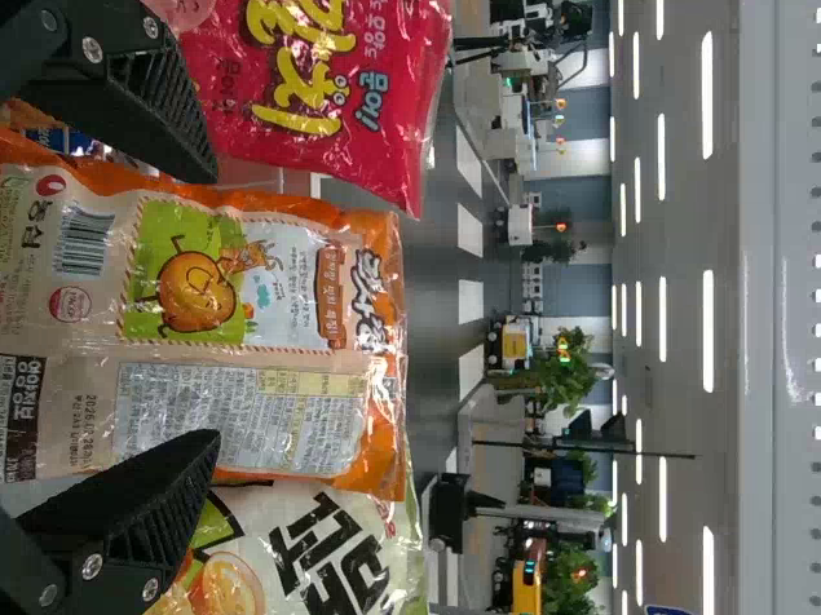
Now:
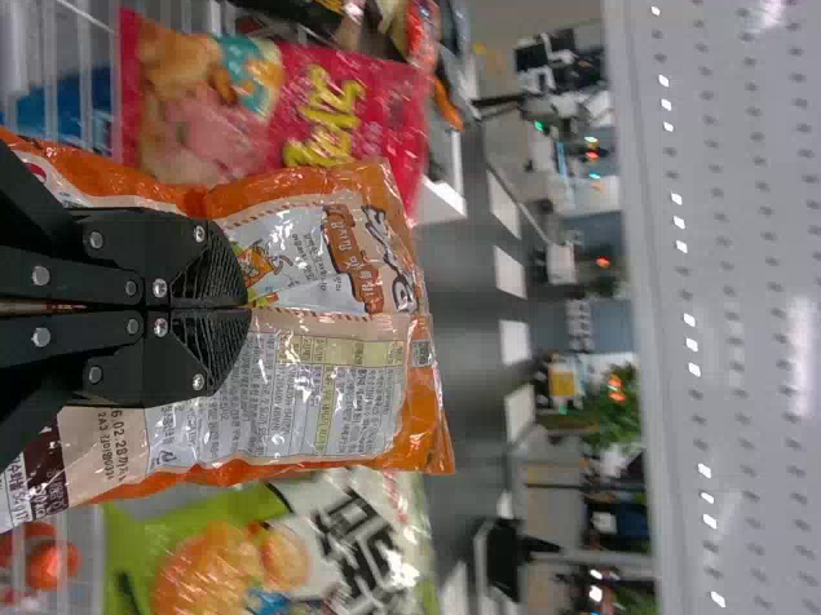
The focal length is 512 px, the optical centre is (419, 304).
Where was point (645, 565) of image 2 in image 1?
[581, 520]
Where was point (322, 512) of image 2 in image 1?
[283, 530]
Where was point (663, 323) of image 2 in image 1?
[774, 296]
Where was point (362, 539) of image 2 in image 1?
[335, 560]
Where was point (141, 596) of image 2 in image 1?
out of view
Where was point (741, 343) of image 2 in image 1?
out of view
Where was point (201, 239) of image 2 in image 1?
moved
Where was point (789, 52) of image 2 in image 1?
out of view
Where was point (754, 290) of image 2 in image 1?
out of view
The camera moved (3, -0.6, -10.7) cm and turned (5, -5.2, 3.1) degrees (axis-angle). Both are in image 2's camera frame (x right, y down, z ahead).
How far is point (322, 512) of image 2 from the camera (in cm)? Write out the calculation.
Same point in image 1: (283, 530)
Lens distortion: small
Corrected for the turn = (283, 530) rotated by (-5, 5.2, -3.1) degrees = (341, 587)
Shift in y = 587 - 512 = 75 px
Pixels from centre = 587 - 304 = 283 px
Depth = (focal length * move down - pixels from centre * move ahead) / shift = (512 * (-0.6) - 283 * (-10.7)) / 75 = (-307.2 - (-3028.1)) / 75 = 2720.9 / 75 = 36.3 cm
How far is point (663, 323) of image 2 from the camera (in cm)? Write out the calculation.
Same point in image 1: (774, 296)
Lens distortion: small
Corrected for the turn = (774, 296) rotated by (-5, 5.2, -3.1) degrees = (848, 320)
Shift in x = 848 - 663 = 185 px
Pixels from centre = 848 - 419 = 429 px
Depth = (focal length * move right - pixels from centre * move ahead) / shift = (512 * 3 - 429 * (-10.7)) / 185 = (1536 - (-4590.3)) / 185 = 6126.3 / 185 = 33.1 cm
